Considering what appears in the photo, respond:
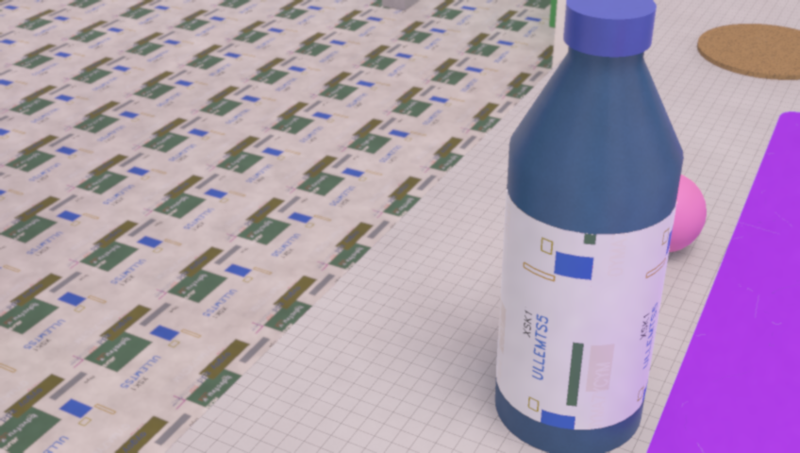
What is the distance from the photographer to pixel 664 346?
461mm

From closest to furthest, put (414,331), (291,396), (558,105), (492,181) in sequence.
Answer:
(558,105)
(291,396)
(414,331)
(492,181)

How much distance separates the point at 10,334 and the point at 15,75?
52.44 inches

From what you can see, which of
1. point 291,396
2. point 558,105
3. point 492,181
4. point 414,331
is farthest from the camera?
point 492,181

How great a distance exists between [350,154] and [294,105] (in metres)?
0.344

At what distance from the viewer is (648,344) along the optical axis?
38.7 centimetres

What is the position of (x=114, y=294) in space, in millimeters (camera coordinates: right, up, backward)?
(-589, -141, -2046)

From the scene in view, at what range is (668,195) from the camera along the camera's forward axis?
349 mm

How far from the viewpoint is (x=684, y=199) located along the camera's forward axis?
1.647ft

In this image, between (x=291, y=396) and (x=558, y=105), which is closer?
(x=558, y=105)

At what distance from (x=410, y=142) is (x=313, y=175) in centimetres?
30.0

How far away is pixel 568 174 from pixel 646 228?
3.6 cm

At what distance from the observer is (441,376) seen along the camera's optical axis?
0.445m

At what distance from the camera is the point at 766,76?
28.26 inches

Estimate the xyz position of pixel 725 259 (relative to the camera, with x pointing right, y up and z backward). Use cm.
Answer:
(17.1, -1.7, -52.2)

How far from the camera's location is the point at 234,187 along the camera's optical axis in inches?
95.28

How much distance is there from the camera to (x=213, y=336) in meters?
1.927

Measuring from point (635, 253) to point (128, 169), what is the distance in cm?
228.7

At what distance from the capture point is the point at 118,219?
2.298m

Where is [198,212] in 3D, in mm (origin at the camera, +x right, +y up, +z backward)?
(-471, 32, -2320)

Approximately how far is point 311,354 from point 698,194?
0.702 feet

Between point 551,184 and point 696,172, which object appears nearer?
point 551,184
